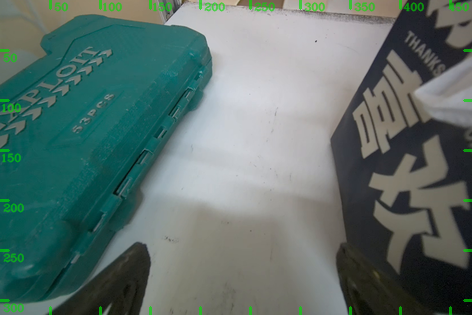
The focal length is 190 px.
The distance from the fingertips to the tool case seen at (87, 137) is 12.6 cm.
